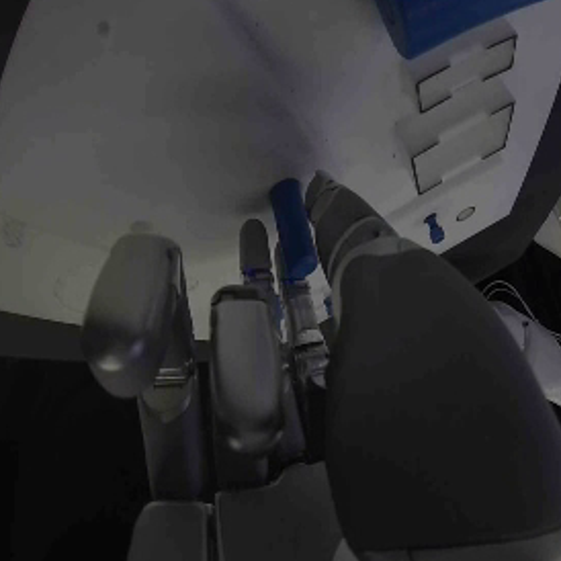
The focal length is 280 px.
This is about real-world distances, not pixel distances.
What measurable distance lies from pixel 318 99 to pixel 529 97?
0.150 metres

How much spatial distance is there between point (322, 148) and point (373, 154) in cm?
4.2

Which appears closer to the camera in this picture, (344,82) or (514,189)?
(344,82)

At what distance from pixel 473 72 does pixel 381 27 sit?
0.050m

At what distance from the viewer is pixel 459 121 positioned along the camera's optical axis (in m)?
0.115

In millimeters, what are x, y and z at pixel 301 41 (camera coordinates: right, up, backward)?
(4, 72, -91)

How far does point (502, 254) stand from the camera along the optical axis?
0.457m

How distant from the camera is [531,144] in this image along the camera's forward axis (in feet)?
0.530

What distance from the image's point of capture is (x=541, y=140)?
15.7 centimetres

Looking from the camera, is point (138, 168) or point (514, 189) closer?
point (138, 168)

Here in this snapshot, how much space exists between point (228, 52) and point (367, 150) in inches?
3.78

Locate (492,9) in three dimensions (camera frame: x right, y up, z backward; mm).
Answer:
(60, 71, -53)

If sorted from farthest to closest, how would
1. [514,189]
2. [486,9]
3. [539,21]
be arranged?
[514,189] → [539,21] → [486,9]

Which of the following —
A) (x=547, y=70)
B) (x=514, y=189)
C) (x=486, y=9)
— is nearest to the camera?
(x=486, y=9)

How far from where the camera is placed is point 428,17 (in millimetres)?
58

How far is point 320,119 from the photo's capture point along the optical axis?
0.123m

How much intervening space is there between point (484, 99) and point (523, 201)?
257 mm

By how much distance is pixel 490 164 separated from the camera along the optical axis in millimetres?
170

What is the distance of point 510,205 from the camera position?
0.845ft

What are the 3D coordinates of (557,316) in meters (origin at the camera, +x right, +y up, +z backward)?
(1.346, -0.133, -0.881)

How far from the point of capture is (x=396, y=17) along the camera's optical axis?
6.4 centimetres

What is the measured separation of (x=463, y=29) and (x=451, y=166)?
0.313ft

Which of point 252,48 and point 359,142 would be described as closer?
point 252,48
